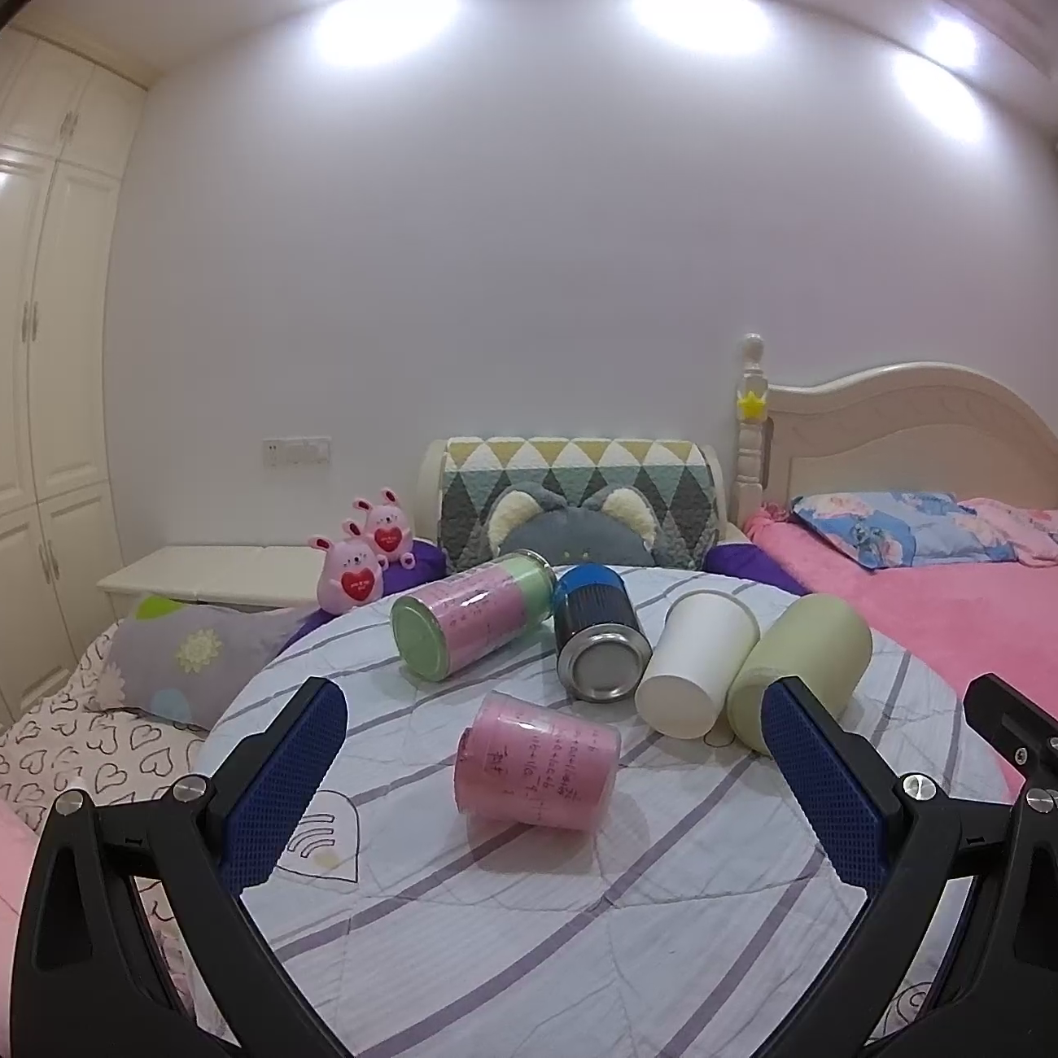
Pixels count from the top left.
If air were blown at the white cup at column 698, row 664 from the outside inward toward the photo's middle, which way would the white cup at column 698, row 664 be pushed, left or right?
left
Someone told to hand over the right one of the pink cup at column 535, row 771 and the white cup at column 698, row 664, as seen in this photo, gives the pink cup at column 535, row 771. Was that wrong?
yes
